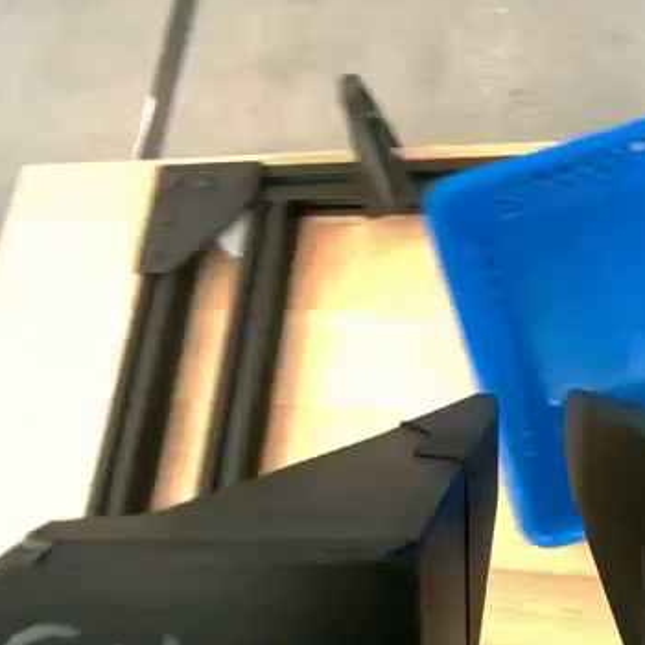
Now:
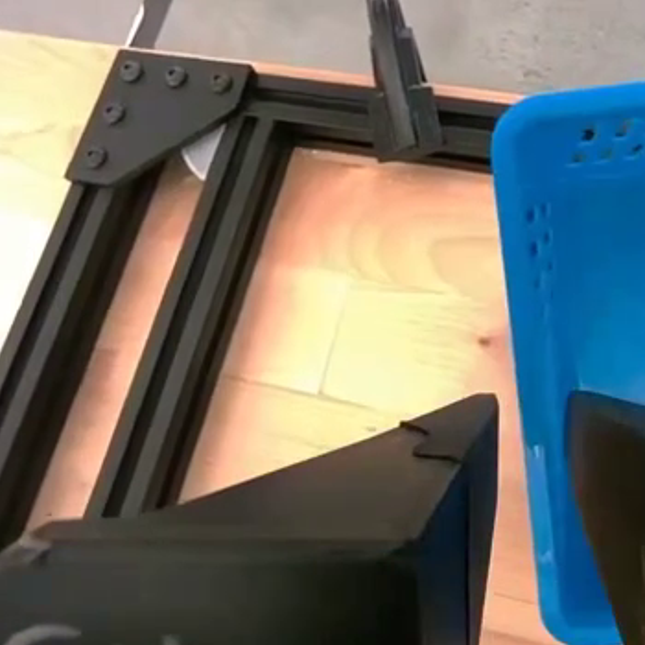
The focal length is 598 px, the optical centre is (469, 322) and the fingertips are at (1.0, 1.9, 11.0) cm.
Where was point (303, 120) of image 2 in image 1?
[307, 197]
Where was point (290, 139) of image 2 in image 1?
[300, 210]
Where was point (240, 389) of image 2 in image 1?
[290, 415]
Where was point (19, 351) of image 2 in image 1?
[122, 409]
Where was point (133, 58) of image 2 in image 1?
[169, 170]
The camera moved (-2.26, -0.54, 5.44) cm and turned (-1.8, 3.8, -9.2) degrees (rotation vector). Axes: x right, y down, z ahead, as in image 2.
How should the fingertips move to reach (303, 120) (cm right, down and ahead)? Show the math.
In image 1: (307, 197)
Lens distortion: small
Without the rotation = (307, 197) rotated by (1.8, -3.8, 9.2) degrees = (287, 146)
Shift in y = 146 − 120 = 26 px
Pixels from centre = 146 − 322 = -176 px
Depth = (focal length × move down − pixels from centre × move ahead) / shift = (598 × (-0.54) − (-176) × 5.44) / 26 = (-322.92 − (-957.44)) / 26 = 634.52 / 26 = 24.4 cm
Right of the camera = (x − centre x) × depth / focal length = (303 − 469) × 24.4 / 598 = -6.8 cm
Down from the camera = (y − centre y) × depth / focal length = (120 − 322) × 24.4 / 598 = -8.2 cm
From the fingertips = (right, down, depth) − fingertips = (-6.8, -8.2, 24.4) − (1.0, 1.9, 11.0) = (-7.8, -10.1, 13.4) cm
Between the fingers? no
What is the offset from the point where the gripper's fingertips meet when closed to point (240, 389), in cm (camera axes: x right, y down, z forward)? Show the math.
In image 1: (290, 415)
Lens distortion: small
Without the rotation = (290, 415) rotated by (1.8, -3.8, 9.2) degrees = (235, 364)
Shift in y = 364 − 389 = -25 px
Pixels from centre = 364 − 322 = 42 px
Depth = (focal length × move down − pixels from centre × move ahead) / shift = (598 × (-0.54) − 42 × 5.44) / (-25) = (-322.92 − 228.48) / (-25) = -551.4 / (-25) = 22.1 cm
Right of the camera = (x − centre x) × depth / focal length = (240 − 469) × 22.1 / 598 = -8.5 cm
Down from the camera = (y − centre y) × depth / focal length = (389 − 322) × 22.1 / 598 = 2.5 cm
From the fingertips = (right, down, depth) − fingertips = (-8.5, 2.5, 22.1) − (1.0, 1.9, 11.0) = (-9.5, 0.6, 11.1) cm
Between the fingers? no
